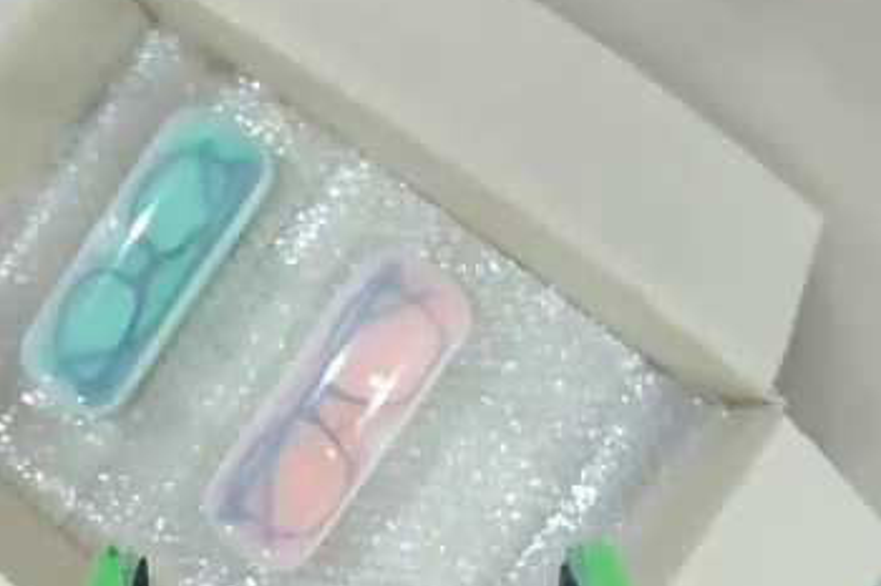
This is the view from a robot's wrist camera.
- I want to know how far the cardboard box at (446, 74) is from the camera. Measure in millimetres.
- Roughly 377mm from the viewpoint.
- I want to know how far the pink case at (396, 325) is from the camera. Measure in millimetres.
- Roughly 448mm from the viewpoint.
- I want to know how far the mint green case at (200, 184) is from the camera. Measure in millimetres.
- Roughly 443mm from the viewpoint.
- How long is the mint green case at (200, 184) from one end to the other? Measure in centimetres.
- around 16.2cm
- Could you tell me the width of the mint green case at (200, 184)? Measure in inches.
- Around 2.4in across.
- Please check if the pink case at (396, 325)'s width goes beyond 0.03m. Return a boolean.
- True
